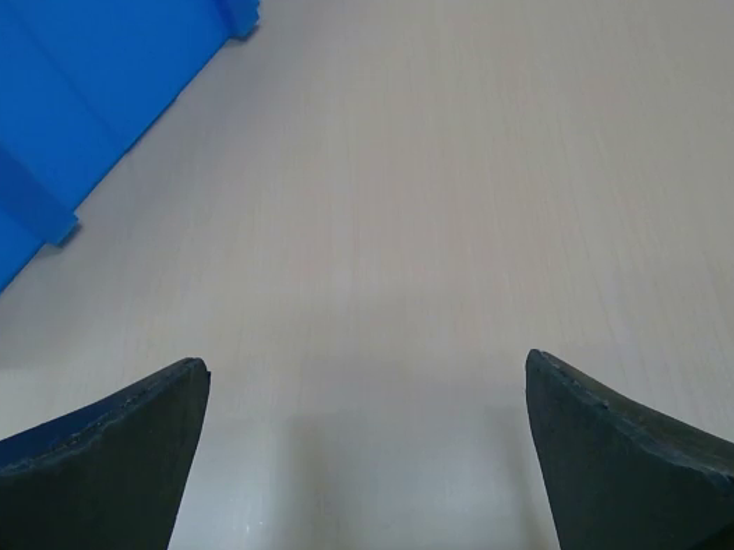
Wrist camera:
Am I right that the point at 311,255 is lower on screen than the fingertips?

No.

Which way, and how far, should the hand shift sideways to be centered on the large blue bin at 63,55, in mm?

119 mm to the left, approximately.

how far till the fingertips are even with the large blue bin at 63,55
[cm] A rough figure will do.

13 cm forward.

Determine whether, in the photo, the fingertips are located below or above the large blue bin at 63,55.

In the photo, the fingertips are below the large blue bin at 63,55.

